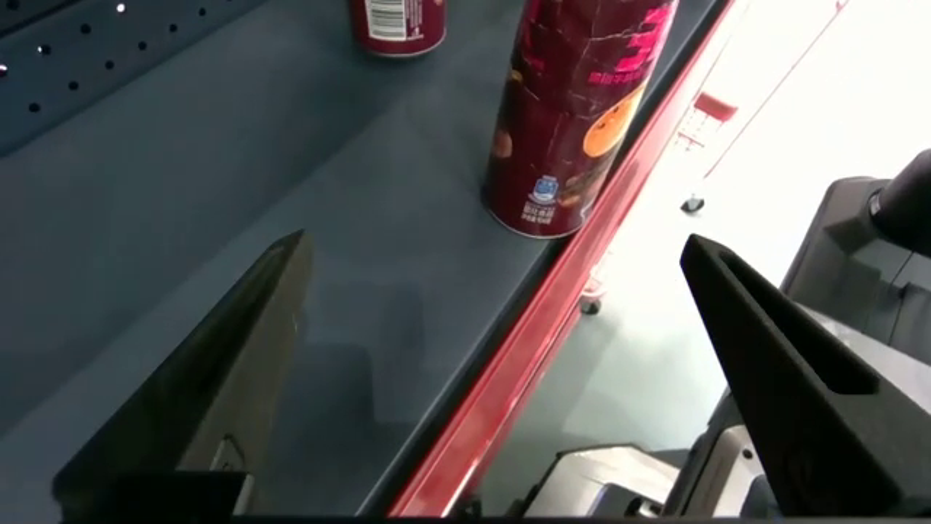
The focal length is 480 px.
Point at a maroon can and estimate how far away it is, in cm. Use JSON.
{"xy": [589, 41], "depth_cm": 17.8}
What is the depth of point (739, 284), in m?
0.11
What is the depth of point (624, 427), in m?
1.19
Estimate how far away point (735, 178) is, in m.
1.68
